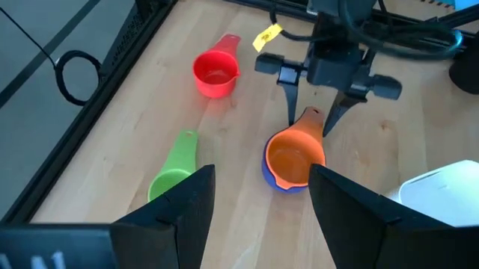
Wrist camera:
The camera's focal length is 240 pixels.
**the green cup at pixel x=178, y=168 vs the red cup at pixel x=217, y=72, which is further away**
The more distant is the red cup.

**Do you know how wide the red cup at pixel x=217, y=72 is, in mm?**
Maybe 75 millimetres.

